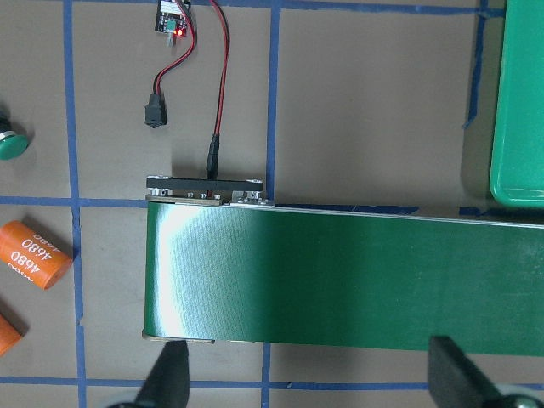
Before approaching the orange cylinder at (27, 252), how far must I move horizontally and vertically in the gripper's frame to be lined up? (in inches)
11.7 to the left / 1.2 down
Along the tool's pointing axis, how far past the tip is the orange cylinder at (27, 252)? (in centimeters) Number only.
28.7
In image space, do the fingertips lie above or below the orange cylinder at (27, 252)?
below
